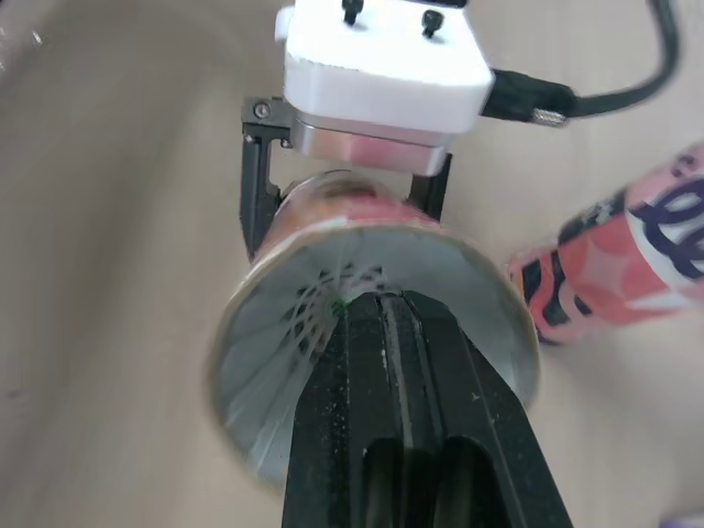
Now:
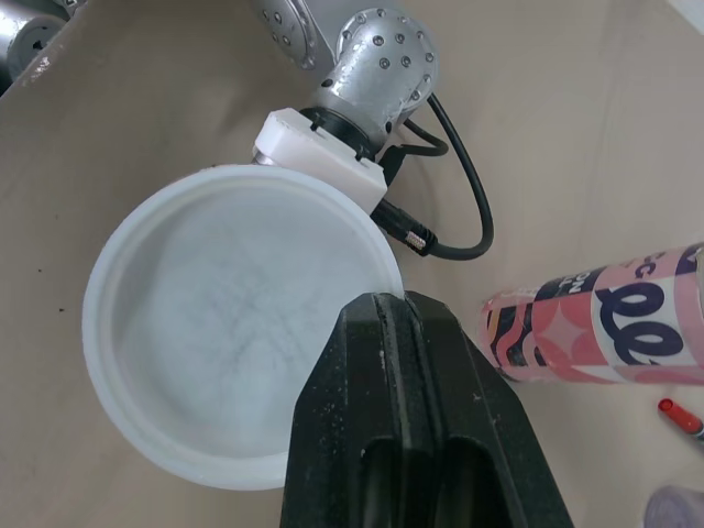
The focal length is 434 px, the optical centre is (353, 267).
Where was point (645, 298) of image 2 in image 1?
[694, 196]
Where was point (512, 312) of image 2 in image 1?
[536, 268]
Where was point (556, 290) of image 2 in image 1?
[580, 226]
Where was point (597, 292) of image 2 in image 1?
[632, 210]
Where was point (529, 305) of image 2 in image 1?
[554, 253]
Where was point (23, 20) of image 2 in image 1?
out of view
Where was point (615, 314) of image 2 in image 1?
[663, 226]
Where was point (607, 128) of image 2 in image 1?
[568, 65]
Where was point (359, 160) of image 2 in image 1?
moved
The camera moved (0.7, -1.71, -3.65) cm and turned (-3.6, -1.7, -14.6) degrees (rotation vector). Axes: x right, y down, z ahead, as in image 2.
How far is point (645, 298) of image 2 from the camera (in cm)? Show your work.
In image 1: (694, 196)
Lens distortion: small
Without the rotation = (694, 196) rotated by (3.6, 1.7, 14.6) degrees = (728, 259)
Shift in x = 728 - 645 = 83 px
Pixels from centre = 728 - 353 = 375 px
Depth = (focal length * move right - pixels from centre * move ahead) / shift = (434 * 0.7 - 375 * (-3.65)) / 83 = (303.8 - (-1368.75)) / 83 = 1672.55 / 83 = 20.2 cm
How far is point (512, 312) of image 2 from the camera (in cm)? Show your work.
In image 1: (536, 268)
Lens distortion: small
Without the rotation = (536, 268) rotated by (3.6, 1.7, 14.6) degrees = (548, 289)
Shift in x = 548 - 512 = 36 px
Pixels from centre = 548 - 353 = 195 px
Depth = (focal length * move right - pixels from centre * move ahead) / shift = (434 * 0.7 - 195 * (-3.65)) / 36 = (303.8 - (-711.75)) / 36 = 1015.55 / 36 = 28.2 cm
